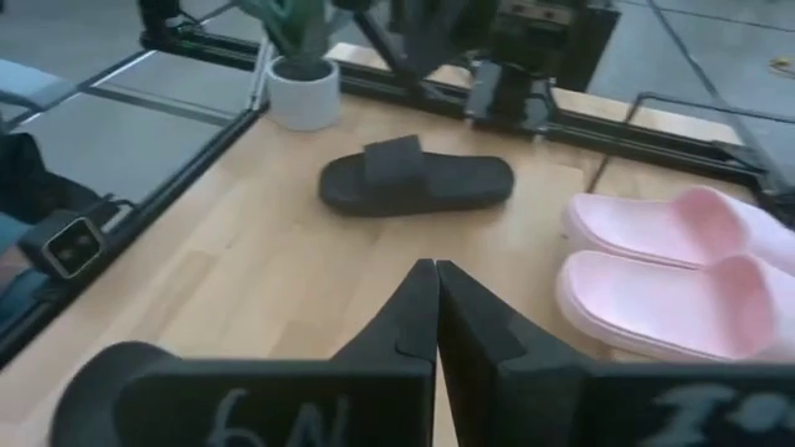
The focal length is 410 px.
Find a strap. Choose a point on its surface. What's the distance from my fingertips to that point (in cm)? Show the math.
Where the fingertips would meet: pixel (435, 291), depth ~ 10.9 cm
Strap: pixel (393, 155), depth ~ 46.0 cm
Ahead = object depth - fingertip depth = 46.0 - 10.9 = 35.1 cm
Right of the fingertips ~ -1.3 cm
Down from the fingertips ~ -9.4 cm
Straight-line distance = sqrt(ahead**2 + right**2 + down**2) = sqrt(35.1**2 + (-1.3)**2 + (-9.4)**2) = 36.4 cm
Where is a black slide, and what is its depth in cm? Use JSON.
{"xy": [395, 180], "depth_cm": 44.2}
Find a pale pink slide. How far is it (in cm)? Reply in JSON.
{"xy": [686, 231], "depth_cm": 38.7}
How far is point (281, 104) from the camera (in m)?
0.559
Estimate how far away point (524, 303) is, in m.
0.403
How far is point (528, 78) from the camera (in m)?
0.591
